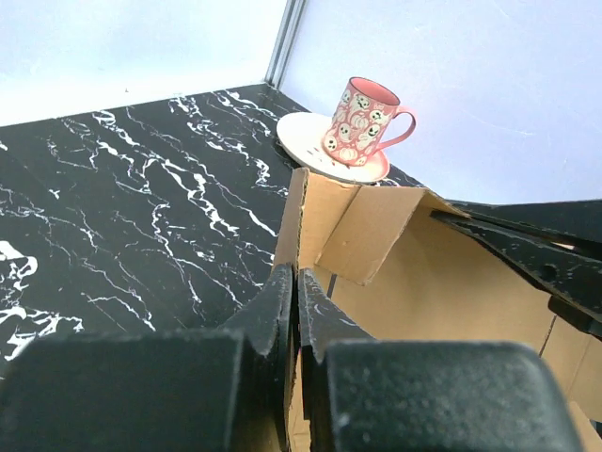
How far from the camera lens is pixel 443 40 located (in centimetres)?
63.2

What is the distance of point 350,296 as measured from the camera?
0.242 m

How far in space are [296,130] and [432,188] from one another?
0.306m

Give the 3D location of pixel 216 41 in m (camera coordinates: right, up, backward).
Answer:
(-0.154, 0.338, -0.657)

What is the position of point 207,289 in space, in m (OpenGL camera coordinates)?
(-0.092, -0.058, -0.355)

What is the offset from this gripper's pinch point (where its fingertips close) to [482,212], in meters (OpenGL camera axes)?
(0.098, 0.028, -0.045)

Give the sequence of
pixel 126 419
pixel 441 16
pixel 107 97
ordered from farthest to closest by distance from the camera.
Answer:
pixel 441 16, pixel 107 97, pixel 126 419

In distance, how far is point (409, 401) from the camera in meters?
0.031

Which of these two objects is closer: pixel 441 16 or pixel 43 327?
pixel 43 327

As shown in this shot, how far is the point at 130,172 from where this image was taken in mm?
438

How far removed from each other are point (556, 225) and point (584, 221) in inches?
0.42

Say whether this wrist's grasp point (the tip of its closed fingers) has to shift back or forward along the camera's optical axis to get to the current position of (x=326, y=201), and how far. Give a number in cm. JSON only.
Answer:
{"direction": "forward", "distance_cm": 7.5}

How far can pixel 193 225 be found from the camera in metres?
0.411

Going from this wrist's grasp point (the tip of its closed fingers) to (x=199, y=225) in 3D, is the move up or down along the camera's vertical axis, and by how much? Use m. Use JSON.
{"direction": "up", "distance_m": 0.024}

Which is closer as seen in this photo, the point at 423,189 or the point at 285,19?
the point at 423,189

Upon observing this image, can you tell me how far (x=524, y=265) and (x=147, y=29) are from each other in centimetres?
58.2

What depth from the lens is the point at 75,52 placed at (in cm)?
47.1

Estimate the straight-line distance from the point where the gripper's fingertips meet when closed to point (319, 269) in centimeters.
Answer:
8.3

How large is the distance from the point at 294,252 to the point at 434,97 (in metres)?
0.642

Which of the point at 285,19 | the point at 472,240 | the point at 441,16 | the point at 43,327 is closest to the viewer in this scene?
the point at 472,240

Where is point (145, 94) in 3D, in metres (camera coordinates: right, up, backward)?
(-0.251, 0.215, -0.581)

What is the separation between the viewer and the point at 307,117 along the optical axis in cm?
68.1

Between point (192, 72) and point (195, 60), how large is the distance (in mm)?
20

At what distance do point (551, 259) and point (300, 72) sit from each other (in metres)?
0.745

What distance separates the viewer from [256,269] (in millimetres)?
395

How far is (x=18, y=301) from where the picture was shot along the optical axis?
0.287 meters

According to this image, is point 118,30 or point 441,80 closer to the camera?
point 118,30
